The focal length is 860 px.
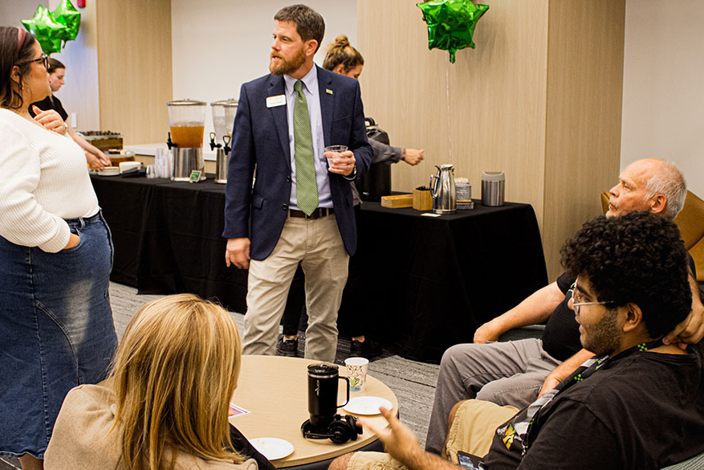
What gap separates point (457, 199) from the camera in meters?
4.72

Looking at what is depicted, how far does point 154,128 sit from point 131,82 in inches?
22.1

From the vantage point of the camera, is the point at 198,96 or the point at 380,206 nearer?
the point at 380,206

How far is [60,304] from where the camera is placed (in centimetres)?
249

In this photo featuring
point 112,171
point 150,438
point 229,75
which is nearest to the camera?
point 150,438

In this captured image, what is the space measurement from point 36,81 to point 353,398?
51.4 inches

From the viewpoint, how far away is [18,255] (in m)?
2.40

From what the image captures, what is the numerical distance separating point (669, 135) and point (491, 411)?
11.1ft

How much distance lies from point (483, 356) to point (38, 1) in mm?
9098

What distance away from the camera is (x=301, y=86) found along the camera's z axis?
3.71m

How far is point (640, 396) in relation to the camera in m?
1.60

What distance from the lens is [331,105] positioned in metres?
3.75

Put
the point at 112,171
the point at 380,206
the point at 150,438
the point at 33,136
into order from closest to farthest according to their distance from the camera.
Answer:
the point at 150,438, the point at 33,136, the point at 380,206, the point at 112,171

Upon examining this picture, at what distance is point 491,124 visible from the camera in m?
5.06

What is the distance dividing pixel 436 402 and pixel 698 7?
337 cm

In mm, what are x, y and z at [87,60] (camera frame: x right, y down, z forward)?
(-2627, -1728, 8419)

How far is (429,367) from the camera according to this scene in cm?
443

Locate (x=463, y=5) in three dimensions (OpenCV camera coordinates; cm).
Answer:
(61, -126, 474)

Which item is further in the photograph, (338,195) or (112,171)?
(112,171)

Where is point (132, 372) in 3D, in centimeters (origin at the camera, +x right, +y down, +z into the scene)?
(-37, 23, 143)

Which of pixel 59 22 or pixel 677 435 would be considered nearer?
pixel 677 435

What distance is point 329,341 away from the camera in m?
3.92

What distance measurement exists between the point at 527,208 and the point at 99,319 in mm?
2845
